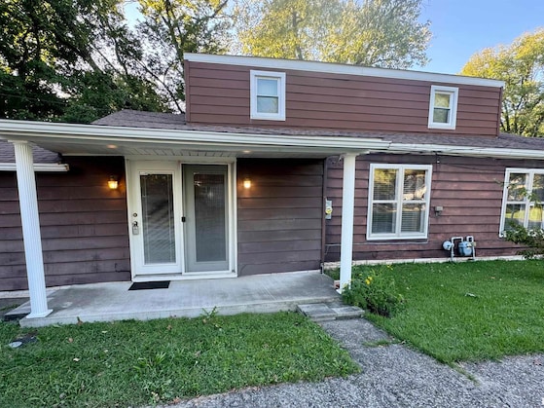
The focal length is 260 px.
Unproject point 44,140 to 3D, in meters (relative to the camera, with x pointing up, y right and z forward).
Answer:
(0.69, -2.47, 2.76)

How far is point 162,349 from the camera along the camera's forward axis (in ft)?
8.13

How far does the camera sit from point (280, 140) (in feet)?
10.0

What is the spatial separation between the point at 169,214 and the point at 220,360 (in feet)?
8.71

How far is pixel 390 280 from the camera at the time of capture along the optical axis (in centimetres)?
369

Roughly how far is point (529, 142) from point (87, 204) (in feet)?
31.1

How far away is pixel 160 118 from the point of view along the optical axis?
18.3 ft

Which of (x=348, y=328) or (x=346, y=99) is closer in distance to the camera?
(x=348, y=328)

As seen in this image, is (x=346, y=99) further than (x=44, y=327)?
Yes

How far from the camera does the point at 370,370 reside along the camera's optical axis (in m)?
2.33

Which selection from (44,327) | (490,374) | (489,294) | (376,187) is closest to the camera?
(490,374)

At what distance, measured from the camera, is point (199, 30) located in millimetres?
11080

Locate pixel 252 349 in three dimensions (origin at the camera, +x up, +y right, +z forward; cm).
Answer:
(-139, -19, 252)

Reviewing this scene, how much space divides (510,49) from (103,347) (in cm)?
1985

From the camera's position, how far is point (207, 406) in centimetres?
188

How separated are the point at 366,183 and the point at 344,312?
2681mm

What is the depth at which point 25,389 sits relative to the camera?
1.94 meters

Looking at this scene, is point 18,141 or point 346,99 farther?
point 346,99

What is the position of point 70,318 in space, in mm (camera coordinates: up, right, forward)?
(-1342, -2355, 2981)

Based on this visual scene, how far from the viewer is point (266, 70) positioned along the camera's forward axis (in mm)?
5480

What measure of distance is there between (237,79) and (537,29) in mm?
16380

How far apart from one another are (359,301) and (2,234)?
5.14 meters

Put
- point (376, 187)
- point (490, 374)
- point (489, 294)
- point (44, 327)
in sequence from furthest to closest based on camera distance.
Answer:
point (376, 187)
point (489, 294)
point (44, 327)
point (490, 374)
